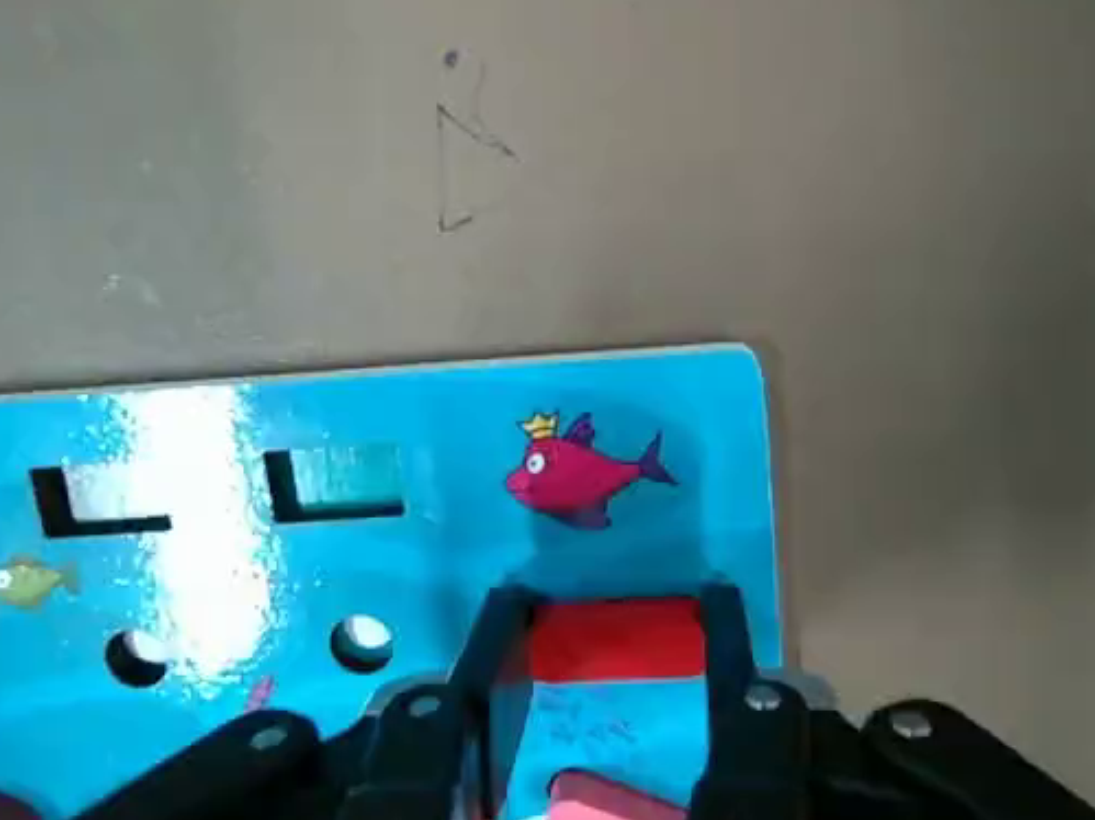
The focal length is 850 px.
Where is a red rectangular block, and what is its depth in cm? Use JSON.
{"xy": [624, 641], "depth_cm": 15.4}
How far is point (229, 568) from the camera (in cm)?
16.3
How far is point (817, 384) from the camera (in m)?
0.16
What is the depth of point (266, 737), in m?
0.10
